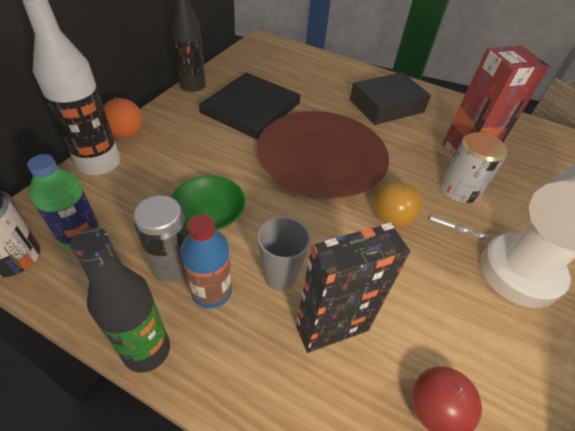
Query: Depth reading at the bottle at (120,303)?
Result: The range from the camera to the bottle at (120,303) is 37 cm.
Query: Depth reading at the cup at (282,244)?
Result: The range from the camera to the cup at (282,244) is 57 cm.
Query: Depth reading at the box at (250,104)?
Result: The range from the camera to the box at (250,104) is 83 cm.
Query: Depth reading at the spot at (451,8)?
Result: The range from the camera to the spot at (451,8) is 237 cm.
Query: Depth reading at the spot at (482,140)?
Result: The range from the camera to the spot at (482,140) is 66 cm.
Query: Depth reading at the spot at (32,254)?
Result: The range from the camera to the spot at (32,254) is 56 cm.
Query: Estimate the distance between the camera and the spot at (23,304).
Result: Looking through the camera, the spot at (23,304) is about 53 cm away.
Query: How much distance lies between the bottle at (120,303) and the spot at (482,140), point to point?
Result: The segment joining the bottle at (120,303) and the spot at (482,140) has a length of 61 cm.
